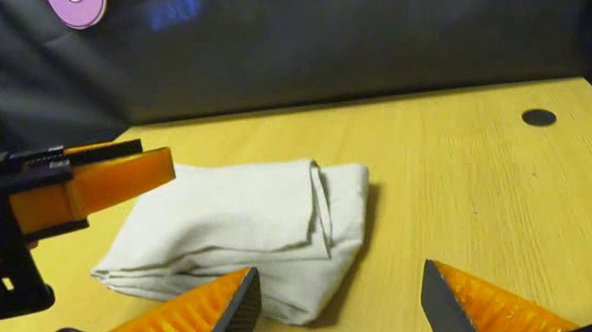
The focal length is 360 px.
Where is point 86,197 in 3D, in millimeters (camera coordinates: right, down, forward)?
(-135, 26, 195)

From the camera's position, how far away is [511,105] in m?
0.481

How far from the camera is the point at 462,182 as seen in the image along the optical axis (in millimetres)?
382

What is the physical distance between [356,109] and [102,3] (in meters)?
0.591

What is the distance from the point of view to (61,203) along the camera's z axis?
177mm

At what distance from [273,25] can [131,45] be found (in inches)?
12.85

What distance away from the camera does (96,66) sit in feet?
2.308

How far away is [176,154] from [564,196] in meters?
0.672

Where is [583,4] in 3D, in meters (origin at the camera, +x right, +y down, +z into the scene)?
(0.497, -0.305, 0.388)

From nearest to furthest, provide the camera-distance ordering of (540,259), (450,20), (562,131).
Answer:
(540,259), (562,131), (450,20)

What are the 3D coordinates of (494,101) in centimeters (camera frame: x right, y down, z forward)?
(33.1, -11.7, 50.8)

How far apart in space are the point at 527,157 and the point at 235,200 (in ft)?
1.235

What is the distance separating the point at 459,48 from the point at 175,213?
541 mm

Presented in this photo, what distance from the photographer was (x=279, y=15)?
57.1 cm

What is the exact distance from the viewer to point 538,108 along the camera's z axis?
44.7cm

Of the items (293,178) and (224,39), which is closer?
(293,178)

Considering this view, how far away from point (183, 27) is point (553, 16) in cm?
69.5

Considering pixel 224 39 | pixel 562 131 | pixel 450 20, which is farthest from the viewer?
pixel 224 39

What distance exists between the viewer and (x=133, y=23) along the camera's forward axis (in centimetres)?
61.5

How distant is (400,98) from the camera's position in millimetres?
618

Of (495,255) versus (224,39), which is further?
(224,39)

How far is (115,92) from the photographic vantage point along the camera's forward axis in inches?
29.93

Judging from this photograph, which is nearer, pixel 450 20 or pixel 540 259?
pixel 540 259
